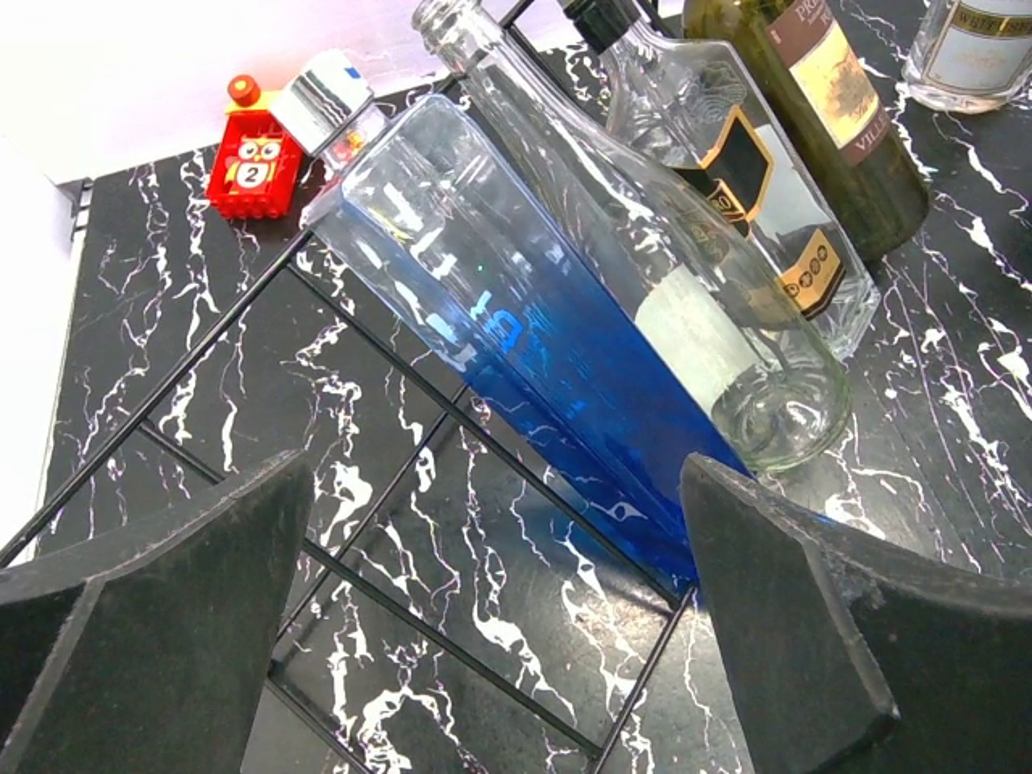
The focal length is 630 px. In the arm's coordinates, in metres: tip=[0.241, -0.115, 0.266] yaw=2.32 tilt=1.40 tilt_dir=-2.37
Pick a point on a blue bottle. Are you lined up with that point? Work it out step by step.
Blue bottle: at (532, 339)
Going straight down, the gripper lands at: (559, 638)
Offset right in the image ≈ 0.003 m
Offset up in the image ≈ 0.089 m
Image right, in the arm's axes = (cos(yaw), sin(yaw)) = (cos(2.32), sin(2.32)) = (-0.681, 0.732)
Image up, in the arm's axes = (-sin(yaw), cos(yaw)) = (-0.732, -0.681)
Move = offset right × image right + offset up × image up = 0.003 × (-0.681, 0.732) + 0.089 × (-0.732, -0.681) = (-0.067, -0.058) m
Target = tip + move = (0.241, -0.115) + (-0.067, -0.058) = (0.174, -0.173) m
Length of the move = √((-0.067)² + (-0.058)²) = 0.089 m
Lined up (within 0.02 m)? 0.089 ≥ 0.02, so no
